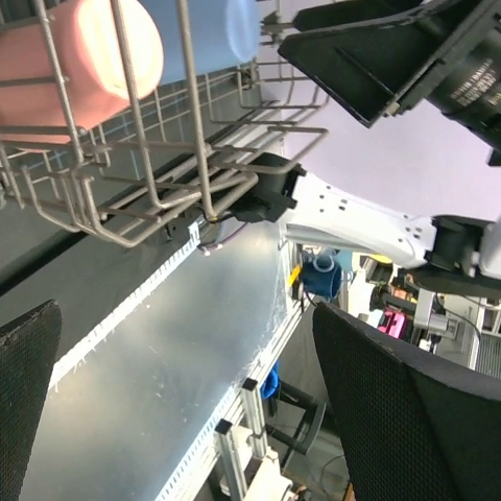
Right now, the blue plastic cup seen at (x=225, y=26) is 27.1 centimetres from the gripper tips.
